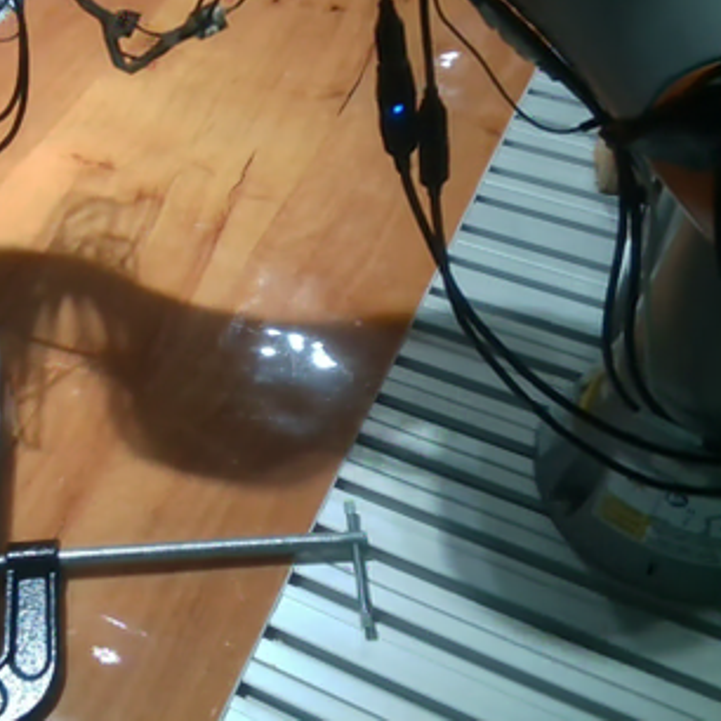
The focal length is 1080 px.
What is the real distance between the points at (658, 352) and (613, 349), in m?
0.04
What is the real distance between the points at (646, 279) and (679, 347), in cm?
5.1
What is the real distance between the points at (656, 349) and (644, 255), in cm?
6.5
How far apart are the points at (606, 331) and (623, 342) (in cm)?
2.2
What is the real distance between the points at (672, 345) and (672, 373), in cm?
1.8
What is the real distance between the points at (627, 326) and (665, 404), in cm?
5.6
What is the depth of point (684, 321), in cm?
67.5
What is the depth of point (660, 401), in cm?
68.1
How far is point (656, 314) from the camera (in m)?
0.69
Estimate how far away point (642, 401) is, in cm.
69.4
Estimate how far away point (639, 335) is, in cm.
69.4
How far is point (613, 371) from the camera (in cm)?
71.3
